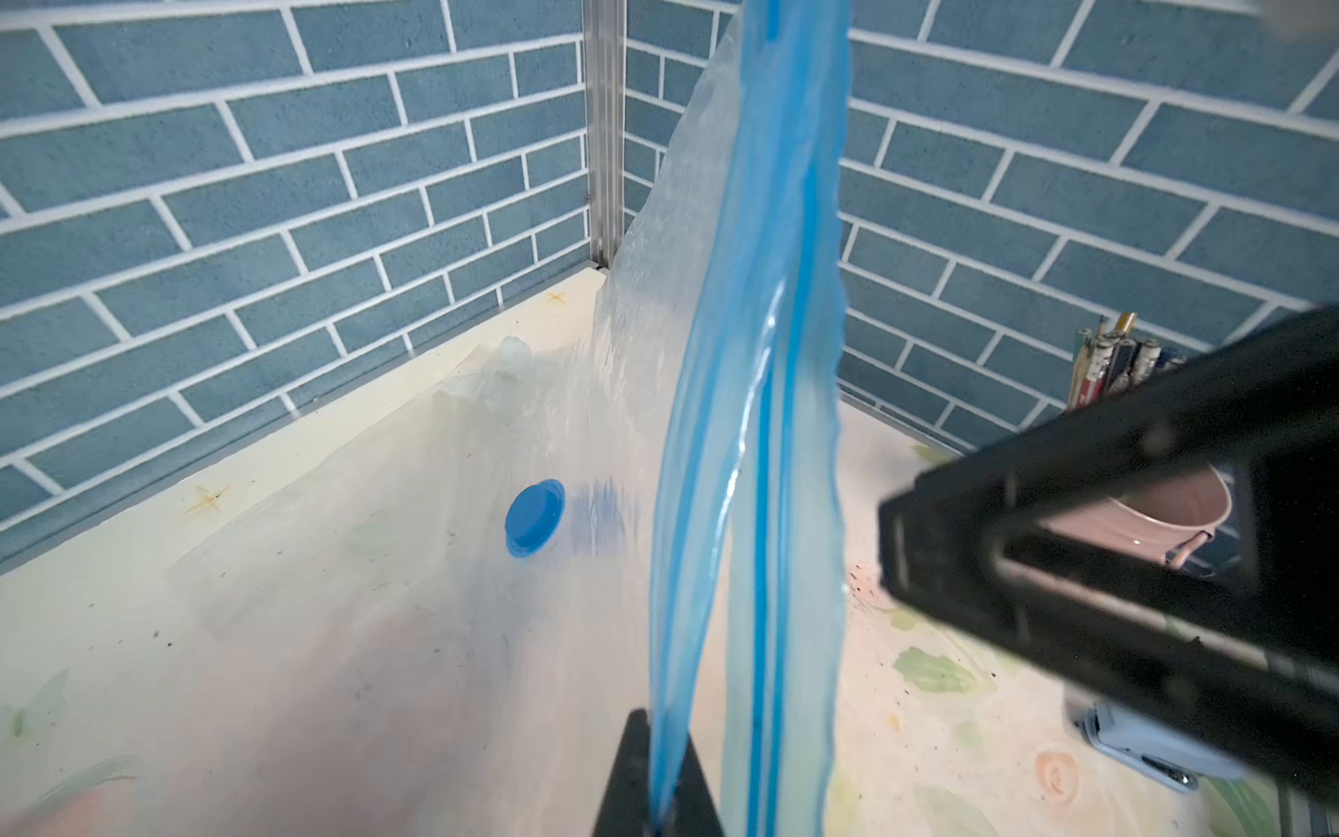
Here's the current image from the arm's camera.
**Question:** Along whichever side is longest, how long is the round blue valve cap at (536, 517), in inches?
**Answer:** About 2.6 in, I think.

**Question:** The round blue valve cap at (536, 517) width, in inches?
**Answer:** I'd say 1.6 in.

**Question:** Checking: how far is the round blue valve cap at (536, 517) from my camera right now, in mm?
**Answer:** 365 mm.

